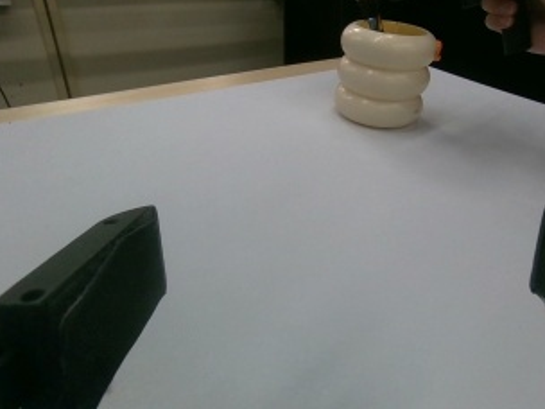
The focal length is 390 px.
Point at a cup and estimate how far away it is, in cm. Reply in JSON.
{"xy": [382, 72], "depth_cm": 39.7}
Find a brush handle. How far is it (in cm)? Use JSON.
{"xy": [519, 42], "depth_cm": 37.3}
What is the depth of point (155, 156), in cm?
33.6
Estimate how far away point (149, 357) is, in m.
0.183
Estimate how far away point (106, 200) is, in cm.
27.9
